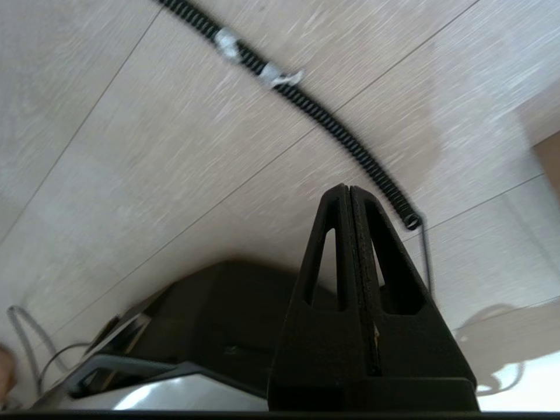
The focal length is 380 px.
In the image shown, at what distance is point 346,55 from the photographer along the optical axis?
393mm

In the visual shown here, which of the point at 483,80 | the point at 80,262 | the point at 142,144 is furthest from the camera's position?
the point at 80,262

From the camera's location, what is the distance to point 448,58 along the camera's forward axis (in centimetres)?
36.3

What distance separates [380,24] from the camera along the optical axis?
14.43 inches

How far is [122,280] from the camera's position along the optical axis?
0.761 meters

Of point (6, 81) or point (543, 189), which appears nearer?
point (543, 189)

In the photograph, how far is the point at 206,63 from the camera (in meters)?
0.449

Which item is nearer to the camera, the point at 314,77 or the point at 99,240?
the point at 314,77

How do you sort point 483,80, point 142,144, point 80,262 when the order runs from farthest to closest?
point 80,262
point 142,144
point 483,80

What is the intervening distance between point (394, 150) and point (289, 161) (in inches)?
5.24

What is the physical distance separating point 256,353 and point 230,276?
156mm

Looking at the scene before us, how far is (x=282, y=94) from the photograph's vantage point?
0.419 m

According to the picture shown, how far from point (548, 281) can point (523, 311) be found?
0.064 metres

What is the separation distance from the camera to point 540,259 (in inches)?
17.83

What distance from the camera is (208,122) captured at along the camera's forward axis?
19.39 inches

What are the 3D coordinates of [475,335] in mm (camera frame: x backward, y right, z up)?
(-559, 302, -194)

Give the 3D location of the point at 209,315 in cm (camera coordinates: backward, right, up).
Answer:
(-46.4, -8.4, -12.7)

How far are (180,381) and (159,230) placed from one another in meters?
0.289

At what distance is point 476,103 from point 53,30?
1.647 ft

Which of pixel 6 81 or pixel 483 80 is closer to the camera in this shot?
pixel 483 80

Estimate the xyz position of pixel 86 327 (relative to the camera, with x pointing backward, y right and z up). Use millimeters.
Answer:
(-919, -446, -273)

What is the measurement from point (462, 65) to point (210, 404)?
0.436 meters

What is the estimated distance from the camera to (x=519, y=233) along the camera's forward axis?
1.452 ft
